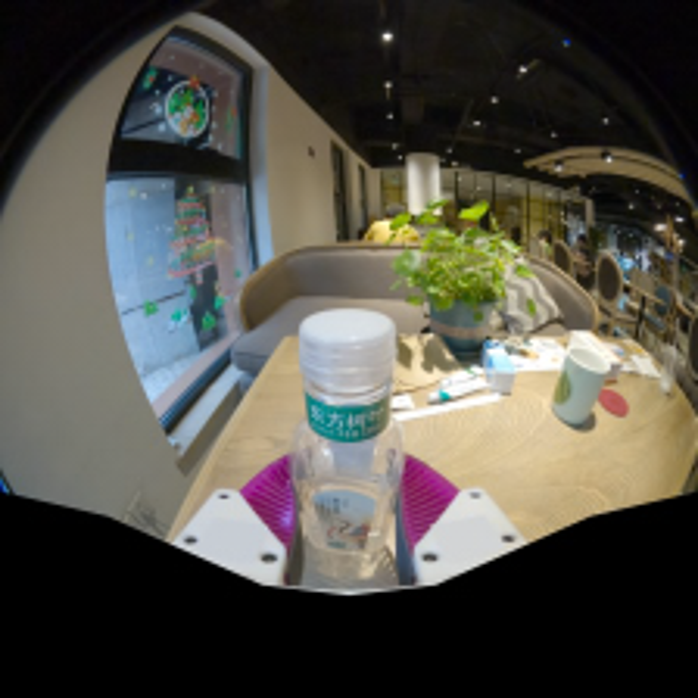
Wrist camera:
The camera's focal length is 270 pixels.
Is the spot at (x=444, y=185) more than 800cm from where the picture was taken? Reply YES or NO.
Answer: NO.
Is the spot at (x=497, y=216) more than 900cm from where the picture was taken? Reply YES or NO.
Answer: NO.
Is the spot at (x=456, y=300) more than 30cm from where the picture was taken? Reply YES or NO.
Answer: YES.
